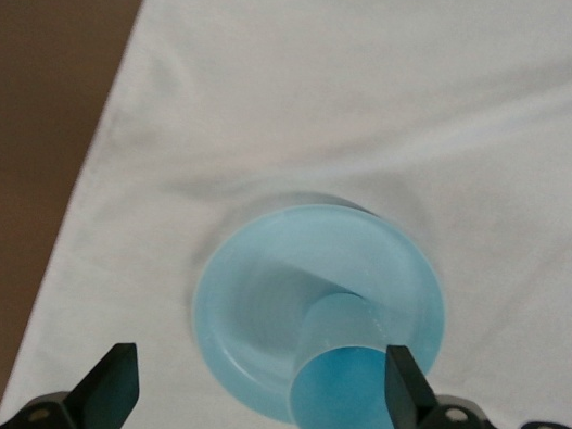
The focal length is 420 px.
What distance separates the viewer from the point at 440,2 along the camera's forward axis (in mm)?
260

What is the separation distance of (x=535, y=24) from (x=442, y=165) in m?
0.103

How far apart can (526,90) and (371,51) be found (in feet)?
0.346

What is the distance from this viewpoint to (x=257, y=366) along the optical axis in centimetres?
33.9

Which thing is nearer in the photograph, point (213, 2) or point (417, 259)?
point (213, 2)

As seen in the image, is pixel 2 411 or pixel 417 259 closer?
pixel 417 259

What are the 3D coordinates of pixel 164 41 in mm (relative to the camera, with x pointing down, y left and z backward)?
(-114, 80, -276)

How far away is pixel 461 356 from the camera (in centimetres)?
33.2

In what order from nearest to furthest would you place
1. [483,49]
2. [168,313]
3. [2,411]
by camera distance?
1. [483,49]
2. [168,313]
3. [2,411]

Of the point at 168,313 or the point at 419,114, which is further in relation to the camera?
the point at 168,313

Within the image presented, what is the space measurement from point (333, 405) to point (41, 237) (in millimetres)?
247

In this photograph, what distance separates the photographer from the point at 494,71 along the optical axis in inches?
10.64

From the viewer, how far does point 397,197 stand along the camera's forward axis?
11.70 inches

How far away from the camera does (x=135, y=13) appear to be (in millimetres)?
272

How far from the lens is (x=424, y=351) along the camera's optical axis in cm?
32.4

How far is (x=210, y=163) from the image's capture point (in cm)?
29.7

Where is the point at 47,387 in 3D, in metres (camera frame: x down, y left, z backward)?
(0.148, 0.206, -0.361)

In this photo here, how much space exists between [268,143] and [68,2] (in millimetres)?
159

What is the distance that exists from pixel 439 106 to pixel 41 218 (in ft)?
0.980

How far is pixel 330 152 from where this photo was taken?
0.291 metres

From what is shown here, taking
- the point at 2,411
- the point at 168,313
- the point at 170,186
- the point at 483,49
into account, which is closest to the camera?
the point at 483,49

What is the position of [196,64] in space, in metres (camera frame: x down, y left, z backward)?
(-0.100, 0.059, -0.279)

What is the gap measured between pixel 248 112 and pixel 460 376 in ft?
0.868
